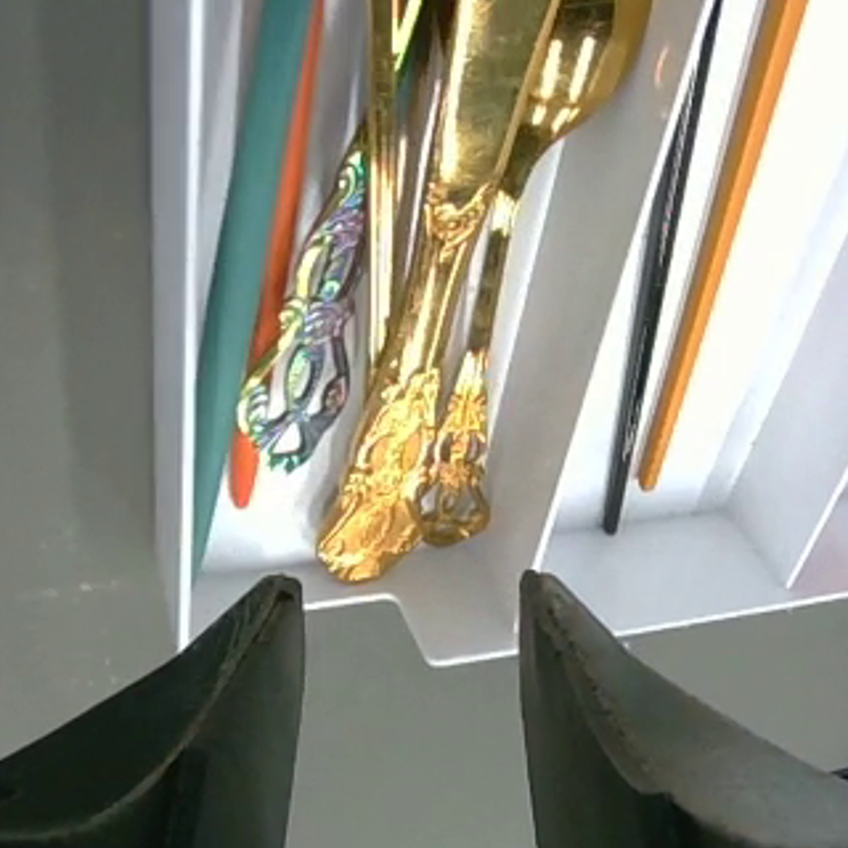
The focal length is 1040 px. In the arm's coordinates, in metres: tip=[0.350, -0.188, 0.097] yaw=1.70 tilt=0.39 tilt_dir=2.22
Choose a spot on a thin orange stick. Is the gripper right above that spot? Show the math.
Thin orange stick: at (242, 462)
Where the gripper would land: (292, 360)
Gap right in the picture ≈ -0.012 m
Gap up in the picture ≈ -0.028 m
Picture right, in the arm's axes = (cos(yaw), sin(yaw)) = (cos(1.70), sin(1.70)) = (-0.129, 0.992)
Picture up, in the arm's axes = (-sin(yaw), cos(yaw)) = (-0.992, -0.129)
Move = gap right * picture right + gap up * picture up = -0.012 * (-0.129, 0.992) + (-0.028) * (-0.992, -0.129) = (0.029, -0.008) m
New position = tip + move = (0.350, -0.188) + (0.029, -0.008) = (0.379, -0.196) m
Distance to move = sqrt(0.029^2 + (-0.008)^2) = 0.030 m
Lined up (within 0.02 m)? 0.030 >= 0.02, so no
